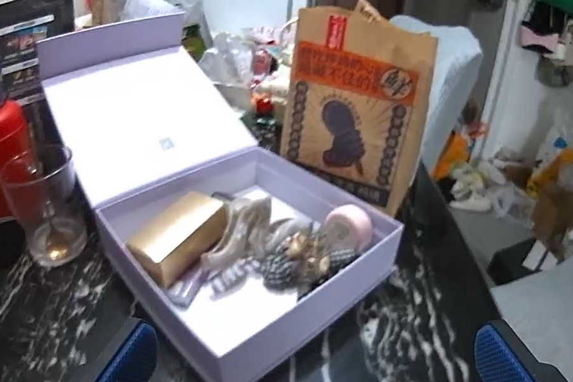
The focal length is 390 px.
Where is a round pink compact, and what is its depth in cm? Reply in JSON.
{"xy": [347, 227], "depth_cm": 39.2}
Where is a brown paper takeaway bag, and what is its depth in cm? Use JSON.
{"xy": [361, 79], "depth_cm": 39.6}
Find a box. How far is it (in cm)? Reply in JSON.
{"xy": [147, 128], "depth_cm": 42.7}
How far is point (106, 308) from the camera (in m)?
0.320
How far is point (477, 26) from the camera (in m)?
2.123
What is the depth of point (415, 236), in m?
0.459
